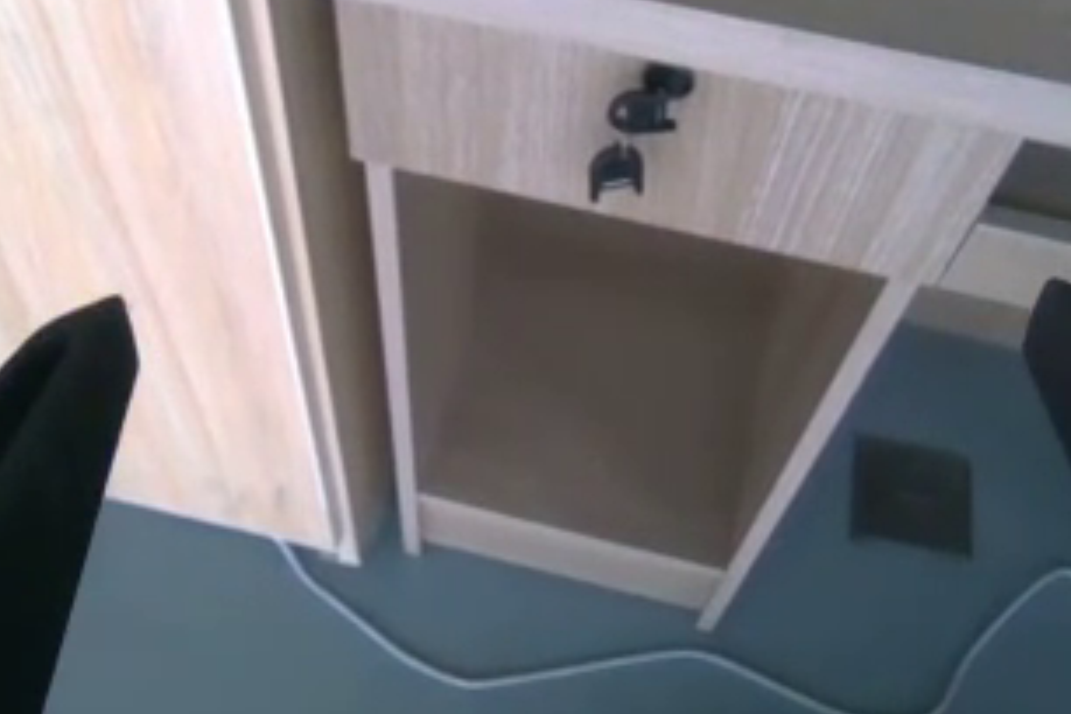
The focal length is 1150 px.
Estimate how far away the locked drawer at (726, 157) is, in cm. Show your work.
Actual span ≈ 28.6 cm
Edge pixels: (344, 72), (976, 213)
Span in pixels = √((976 - 344)² + (213 - 72)²) = 648 px
Depth = focal length · actual span / span in pixels = 1150 · 28.6 / 648 = 50.8 cm
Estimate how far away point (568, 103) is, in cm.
49.5
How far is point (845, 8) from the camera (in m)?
0.429
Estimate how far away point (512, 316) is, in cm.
103.1
